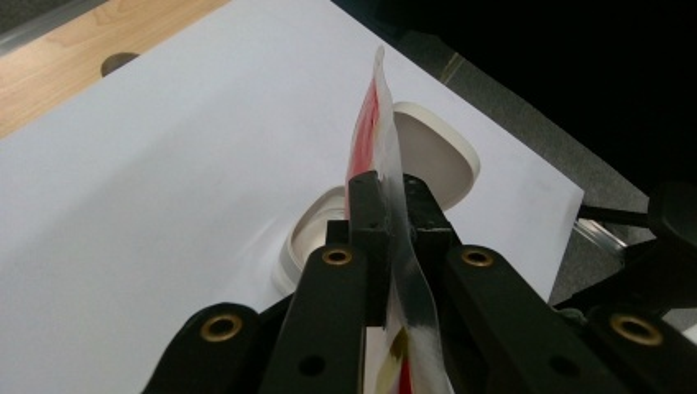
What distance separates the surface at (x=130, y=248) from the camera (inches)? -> 12 in.
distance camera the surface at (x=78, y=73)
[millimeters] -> 362 mm.
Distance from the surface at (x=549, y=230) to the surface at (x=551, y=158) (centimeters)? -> 107 cm.
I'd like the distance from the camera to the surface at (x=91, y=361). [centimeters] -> 26 cm.
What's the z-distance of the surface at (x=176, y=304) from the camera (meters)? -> 0.29 m.
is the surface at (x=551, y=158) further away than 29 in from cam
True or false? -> True.
